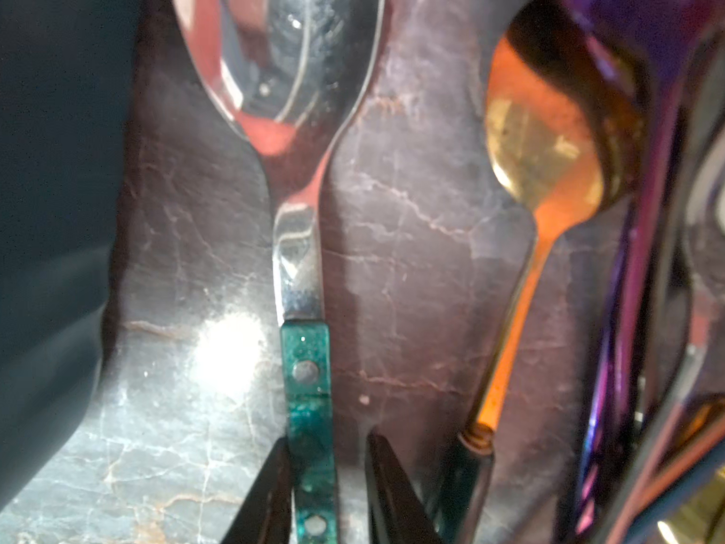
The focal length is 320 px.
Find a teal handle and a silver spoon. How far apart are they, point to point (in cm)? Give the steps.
Teal handle: pixel (303, 336), depth ≈ 7.7 cm
Silver spoon: pixel (281, 55), depth ≈ 7.0 cm
Offset in the image plane ≈ 5.9 cm
Depth offset = 7.7 - 7.0 = 0.7 cm
Distance = sqrt(offset in the image plane^2 + depth offset^2) = sqrt(5.9^2 + 0.7^2) = 5.9 cm
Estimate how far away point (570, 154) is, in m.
0.066
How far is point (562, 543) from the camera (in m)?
0.100
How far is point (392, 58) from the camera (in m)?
0.073
